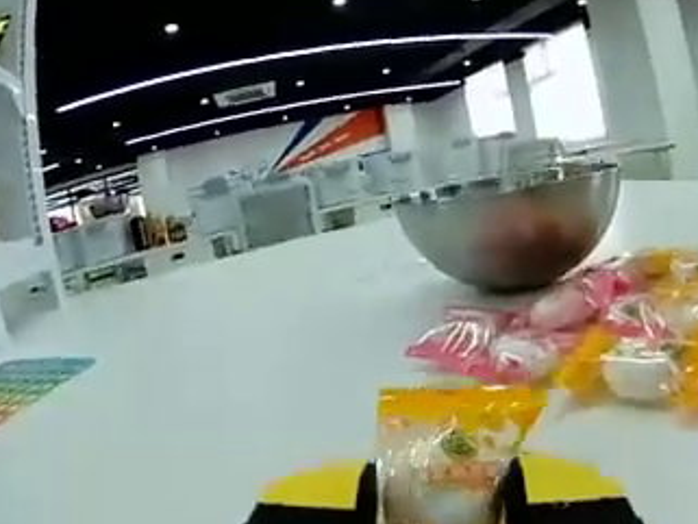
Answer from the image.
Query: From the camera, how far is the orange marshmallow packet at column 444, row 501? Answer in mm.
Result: 97 millimeters
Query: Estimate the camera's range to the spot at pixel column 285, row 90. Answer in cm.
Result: 582.2 centimeters
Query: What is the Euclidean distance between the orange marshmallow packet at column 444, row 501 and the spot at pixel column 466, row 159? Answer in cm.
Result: 274.0 centimeters
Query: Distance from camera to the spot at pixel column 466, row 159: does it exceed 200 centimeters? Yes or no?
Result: yes
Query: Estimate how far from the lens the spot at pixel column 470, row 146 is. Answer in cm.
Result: 265.2 centimeters
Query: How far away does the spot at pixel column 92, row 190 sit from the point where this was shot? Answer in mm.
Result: 5870 millimeters
